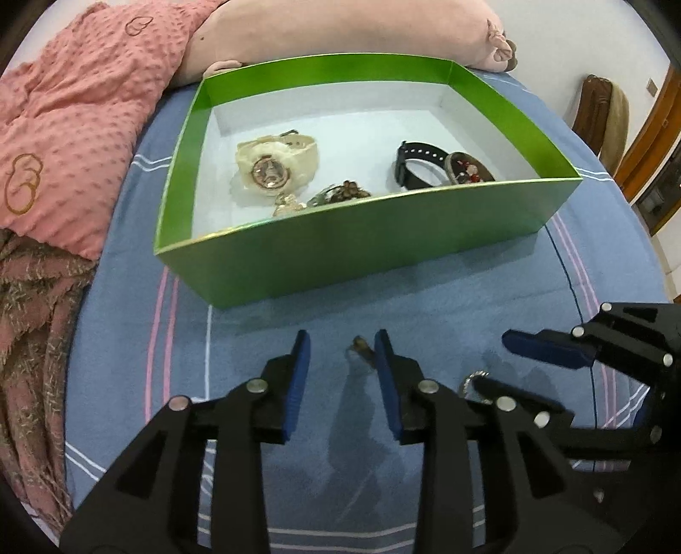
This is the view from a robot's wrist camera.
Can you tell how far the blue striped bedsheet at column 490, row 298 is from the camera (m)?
0.160 m
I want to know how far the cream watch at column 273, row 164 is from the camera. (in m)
0.166 m
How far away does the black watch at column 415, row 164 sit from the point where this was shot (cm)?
21.5 cm
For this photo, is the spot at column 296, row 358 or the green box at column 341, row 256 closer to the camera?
the spot at column 296, row 358
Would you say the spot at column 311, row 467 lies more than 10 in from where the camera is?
no
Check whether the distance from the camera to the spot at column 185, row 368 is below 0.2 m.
yes
